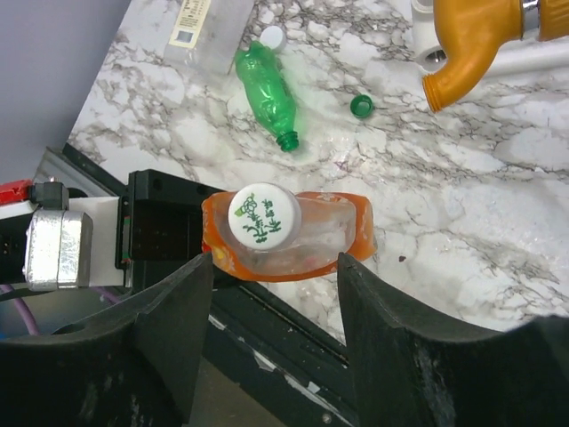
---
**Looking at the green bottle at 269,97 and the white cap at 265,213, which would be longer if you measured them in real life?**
green bottle

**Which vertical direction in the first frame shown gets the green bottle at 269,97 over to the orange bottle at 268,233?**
down

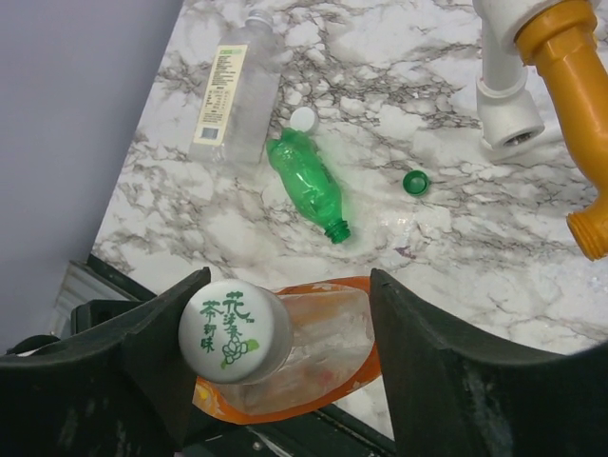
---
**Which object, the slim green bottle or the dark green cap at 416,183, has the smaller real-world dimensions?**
dark green cap

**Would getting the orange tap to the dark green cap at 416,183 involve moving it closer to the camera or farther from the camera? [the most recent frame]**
farther

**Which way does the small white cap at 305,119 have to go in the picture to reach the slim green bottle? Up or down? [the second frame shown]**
down

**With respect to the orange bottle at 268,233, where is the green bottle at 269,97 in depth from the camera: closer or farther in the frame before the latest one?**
farther

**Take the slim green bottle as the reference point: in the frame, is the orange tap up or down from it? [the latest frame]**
up

